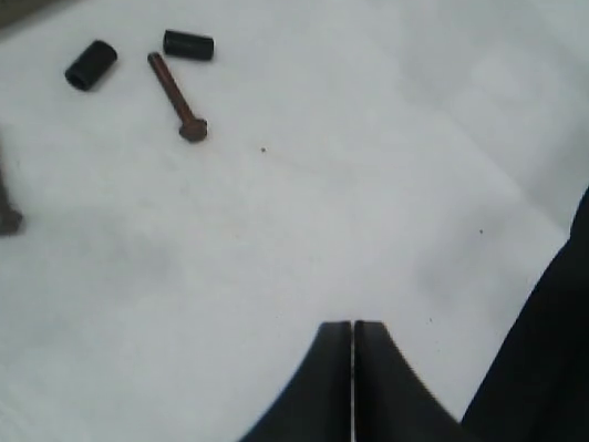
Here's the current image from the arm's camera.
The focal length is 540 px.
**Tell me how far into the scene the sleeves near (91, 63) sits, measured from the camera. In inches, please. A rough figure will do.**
approximately 14 in

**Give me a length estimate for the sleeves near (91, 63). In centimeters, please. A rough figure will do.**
approximately 4 cm

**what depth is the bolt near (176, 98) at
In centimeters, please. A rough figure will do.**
approximately 39 cm

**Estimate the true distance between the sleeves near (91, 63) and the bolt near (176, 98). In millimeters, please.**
approximately 56 mm

